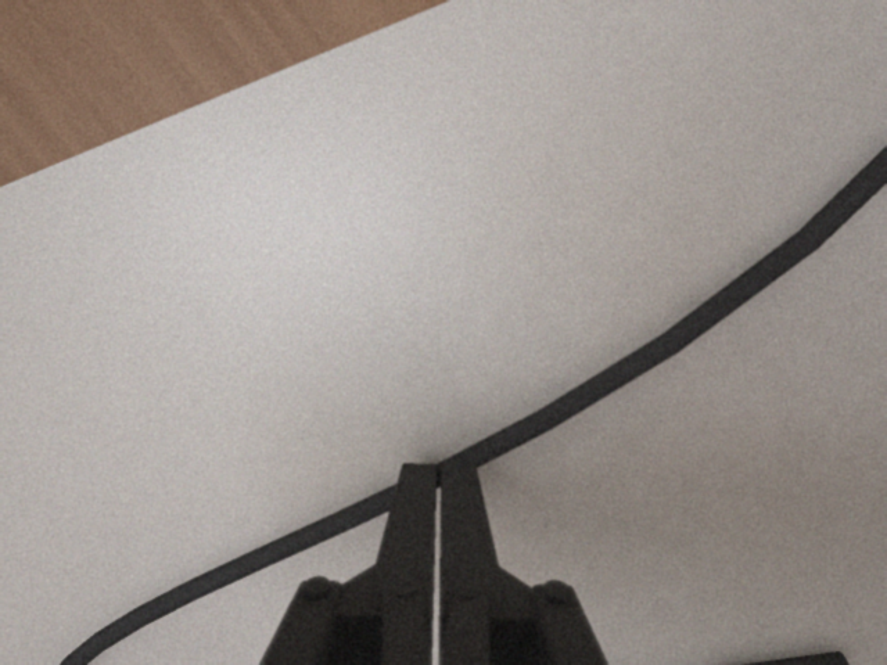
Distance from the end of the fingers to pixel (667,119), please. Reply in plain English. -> Pixel (667,119) lies roughly 0.108 meters from the fingertips.
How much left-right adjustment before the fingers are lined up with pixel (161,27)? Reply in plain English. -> The left/right gap between the gripper fingers and pixel (161,27) measures 0.068 meters left.
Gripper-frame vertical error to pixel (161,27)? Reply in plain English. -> Relative to where the jaws point in the wrist view, pixel (161,27) is 0.115 meters up.
